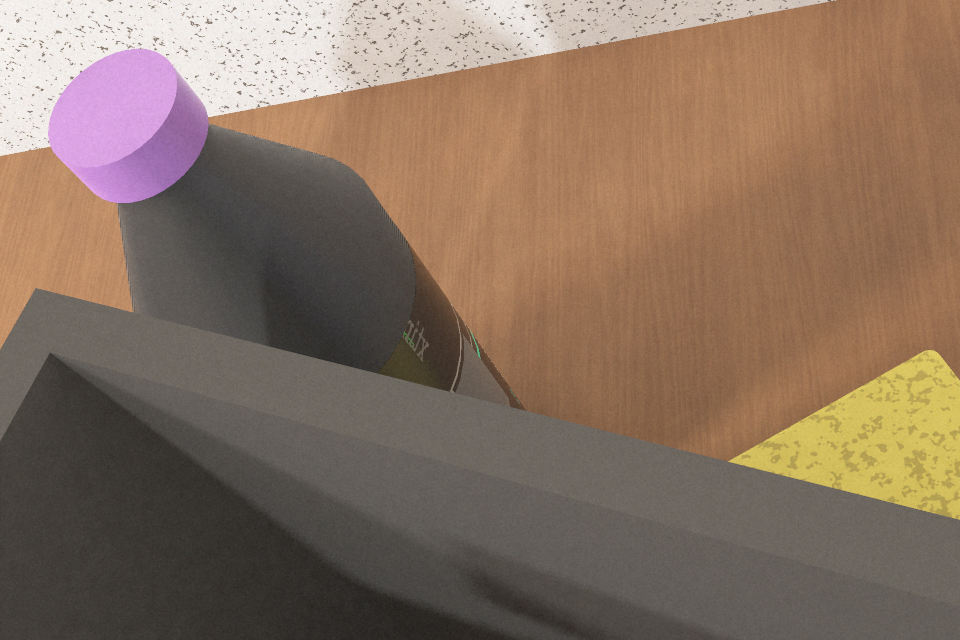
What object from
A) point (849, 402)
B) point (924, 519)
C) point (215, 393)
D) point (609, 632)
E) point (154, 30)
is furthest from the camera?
point (154, 30)

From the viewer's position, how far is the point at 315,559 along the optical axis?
320 millimetres

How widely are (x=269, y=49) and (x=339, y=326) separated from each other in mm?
255

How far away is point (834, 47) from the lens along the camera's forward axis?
484 mm

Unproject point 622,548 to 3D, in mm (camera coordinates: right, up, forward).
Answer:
(21, -34, 200)

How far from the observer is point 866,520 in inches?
6.75

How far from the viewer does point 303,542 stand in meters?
0.305

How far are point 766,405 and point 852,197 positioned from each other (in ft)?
0.265

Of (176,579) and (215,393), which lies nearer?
(215,393)

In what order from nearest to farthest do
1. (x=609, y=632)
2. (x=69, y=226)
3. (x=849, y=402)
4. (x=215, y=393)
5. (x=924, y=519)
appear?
1. (x=924, y=519)
2. (x=215, y=393)
3. (x=609, y=632)
4. (x=849, y=402)
5. (x=69, y=226)

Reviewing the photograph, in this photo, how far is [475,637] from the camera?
0.332 m

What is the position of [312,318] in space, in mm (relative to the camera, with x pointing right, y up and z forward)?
(-38, 0, 305)

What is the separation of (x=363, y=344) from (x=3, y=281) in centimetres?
30.4

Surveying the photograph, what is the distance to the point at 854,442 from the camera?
15.15 inches

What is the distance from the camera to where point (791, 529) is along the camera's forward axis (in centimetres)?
17.4

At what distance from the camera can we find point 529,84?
20.58 inches

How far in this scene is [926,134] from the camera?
454 millimetres

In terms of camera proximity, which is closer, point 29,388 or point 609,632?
point 29,388

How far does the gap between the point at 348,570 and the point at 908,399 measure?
173 mm

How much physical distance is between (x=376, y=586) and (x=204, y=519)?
0.058m

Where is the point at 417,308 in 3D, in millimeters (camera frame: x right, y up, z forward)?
(-16, 3, 335)

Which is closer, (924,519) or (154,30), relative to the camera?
(924,519)

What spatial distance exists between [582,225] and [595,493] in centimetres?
30.3
